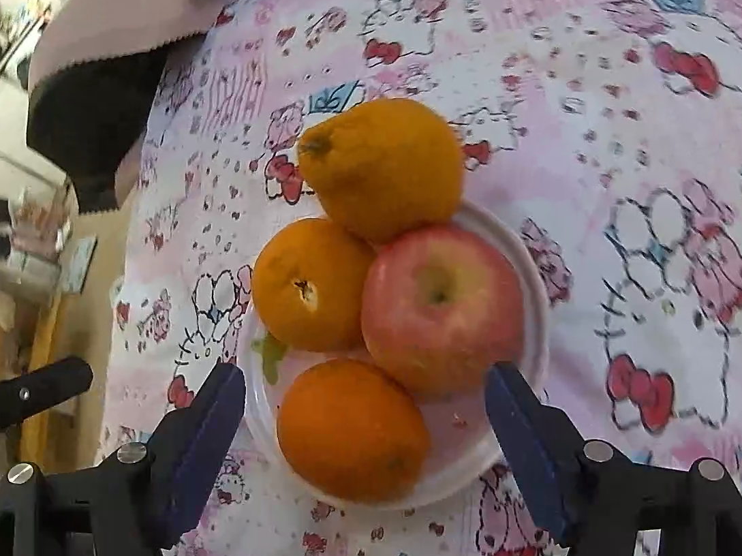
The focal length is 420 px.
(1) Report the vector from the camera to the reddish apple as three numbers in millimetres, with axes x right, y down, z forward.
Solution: [35, 23, 183]
